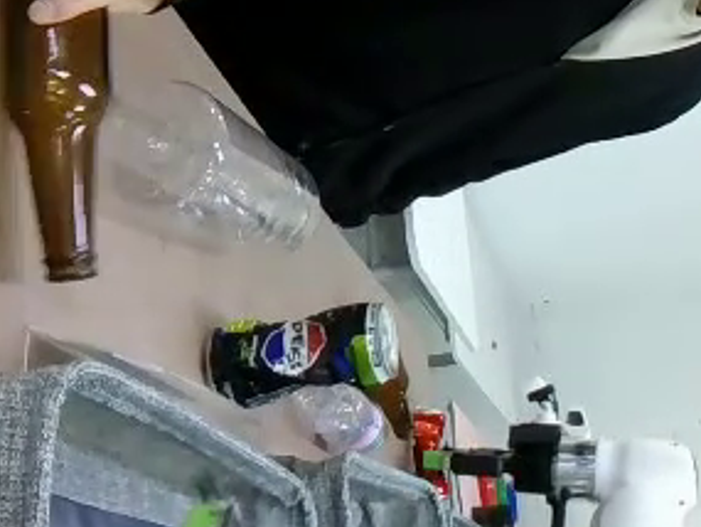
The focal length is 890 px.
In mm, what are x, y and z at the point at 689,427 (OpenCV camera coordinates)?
(1453, 710, 3608)

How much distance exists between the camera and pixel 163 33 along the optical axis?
0.622 metres

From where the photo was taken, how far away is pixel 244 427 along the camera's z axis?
0.664m

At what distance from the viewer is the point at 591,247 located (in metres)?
3.659

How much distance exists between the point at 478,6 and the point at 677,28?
199 millimetres

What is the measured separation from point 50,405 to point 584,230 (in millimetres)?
3405

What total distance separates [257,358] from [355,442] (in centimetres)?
24.3

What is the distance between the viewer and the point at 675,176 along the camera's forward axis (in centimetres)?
314.0

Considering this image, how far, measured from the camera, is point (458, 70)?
84.3 cm

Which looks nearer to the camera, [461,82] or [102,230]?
[102,230]

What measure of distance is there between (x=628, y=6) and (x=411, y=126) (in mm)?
248

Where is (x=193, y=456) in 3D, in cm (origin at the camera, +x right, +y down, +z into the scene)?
(-8.5, 10.2, 46.2)

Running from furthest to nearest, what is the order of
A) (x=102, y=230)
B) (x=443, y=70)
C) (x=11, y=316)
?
1. (x=443, y=70)
2. (x=102, y=230)
3. (x=11, y=316)

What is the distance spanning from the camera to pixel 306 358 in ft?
1.975

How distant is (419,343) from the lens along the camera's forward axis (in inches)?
53.07

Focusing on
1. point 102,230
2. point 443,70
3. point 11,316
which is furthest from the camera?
point 443,70

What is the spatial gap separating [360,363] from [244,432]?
12.6cm

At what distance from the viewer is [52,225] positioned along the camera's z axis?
0.416 metres

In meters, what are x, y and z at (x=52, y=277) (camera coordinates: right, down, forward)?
(-0.146, 0.006, 0.422)

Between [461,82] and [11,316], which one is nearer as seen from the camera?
[11,316]

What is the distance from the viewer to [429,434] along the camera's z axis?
115.2 centimetres

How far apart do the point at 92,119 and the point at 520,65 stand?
52.0 centimetres

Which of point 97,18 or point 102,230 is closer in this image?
point 97,18
